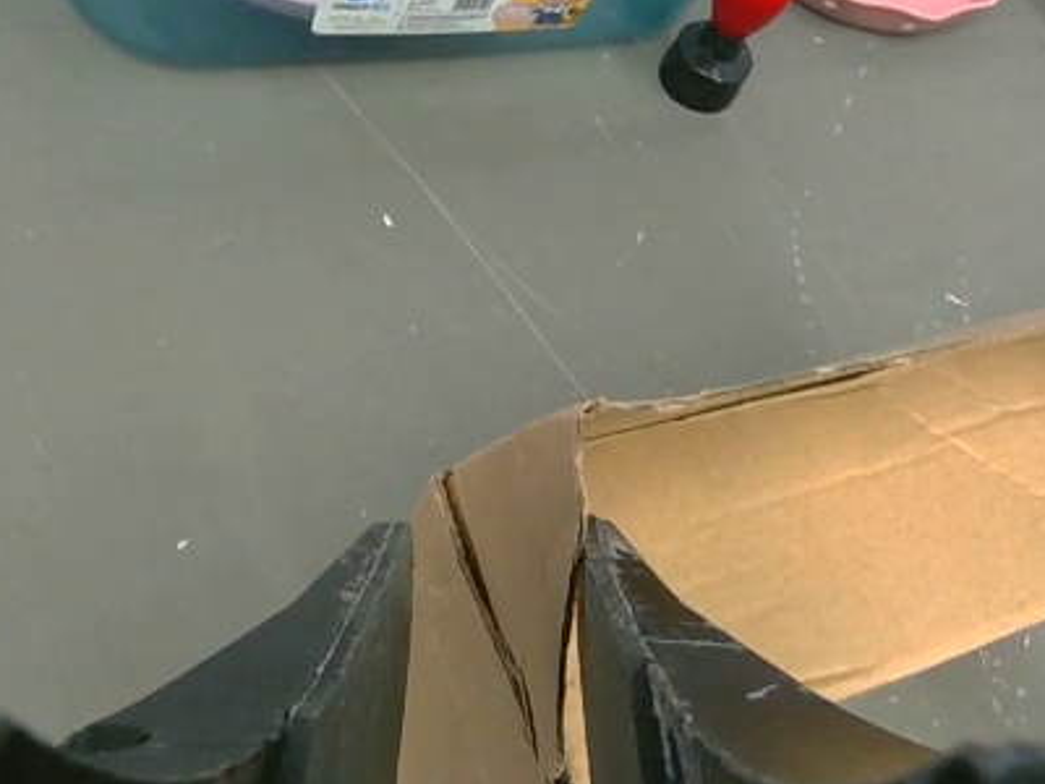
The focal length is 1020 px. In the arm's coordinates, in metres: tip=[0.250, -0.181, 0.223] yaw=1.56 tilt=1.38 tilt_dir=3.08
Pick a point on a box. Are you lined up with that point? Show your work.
Box: pixel (873, 518)
Where the gripper would land, going straight down: (447, 608)
Error right in the image ≈ 0.085 m
Error up in the image ≈ 0.024 m
Image right, in the arm's axes = (cos(yaw), sin(yaw)) = (cos(1.56), sin(1.56)) = (0.011, 1.000)
Image up, in the arm's axes = (-sin(yaw), cos(yaw)) = (-1.000, 0.011)
Move = error right * image right + error up * image up = 0.085 * (0.011, 1.000) + 0.024 * (-1.000, 0.011) = (-0.023, 0.085) m
Target = tip + move = (0.250, -0.181) + (-0.023, 0.085) = (0.227, -0.096) m
Length of the move = sqrt((-0.023)^2 + 0.085^2) = 0.088 m
Lined up (within 0.02 m)? 0.088 >= 0.02, so no
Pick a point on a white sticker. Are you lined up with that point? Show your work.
White sticker: pixel (427, 1)
Where the gripper would land, going straight down: (447, 608)
Error right in the image ≈ 0.011 m
Error up in the image ≈ 0.296 m
Image right, in the arm's axes = (cos(yaw), sin(yaw)) = (cos(1.56), sin(1.56)) = (0.011, 1.000)
Image up, in the arm's axes = (-sin(yaw), cos(yaw)) = (-1.000, 0.011)
Move = error right * image right + error up * image up = 0.011 * (0.011, 1.000) + 0.296 * (-1.000, 0.011) = (-0.296, 0.014) m
Target = tip + move = (0.250, -0.181) + (-0.296, 0.014) = (-0.046, -0.167) m
Length of the move = sqrt((-0.296)^2 + 0.014^2) = 0.296 m
Lined up (within 0.02 m)? 0.296 >= 0.02, so no
